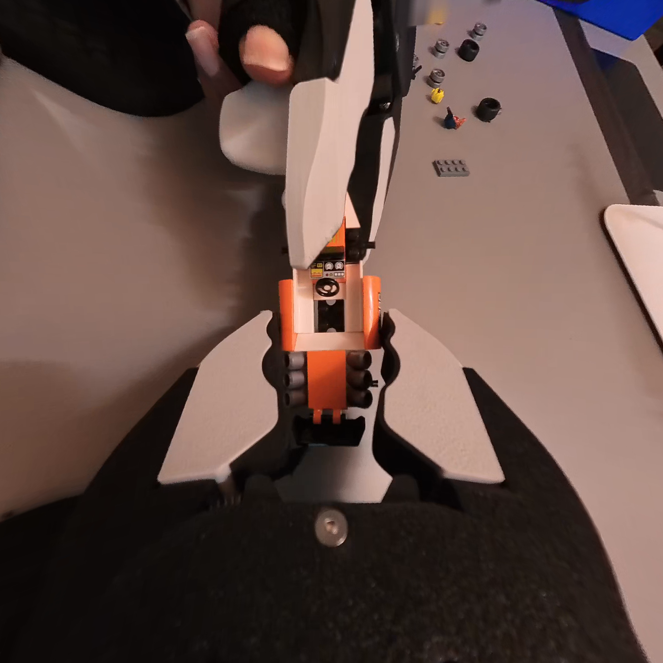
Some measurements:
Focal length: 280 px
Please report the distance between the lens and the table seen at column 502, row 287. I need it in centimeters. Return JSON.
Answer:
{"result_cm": 22.5}
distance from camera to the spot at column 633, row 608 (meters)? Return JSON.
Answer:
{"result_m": 0.170}
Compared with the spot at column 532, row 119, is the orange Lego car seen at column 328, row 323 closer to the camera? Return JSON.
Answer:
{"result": true}
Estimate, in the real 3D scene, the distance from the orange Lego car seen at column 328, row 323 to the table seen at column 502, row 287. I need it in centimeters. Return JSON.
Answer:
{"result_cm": 17.2}
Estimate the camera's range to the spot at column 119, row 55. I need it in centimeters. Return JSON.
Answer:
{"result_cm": 18.3}
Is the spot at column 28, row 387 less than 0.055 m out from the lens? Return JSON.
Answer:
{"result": false}
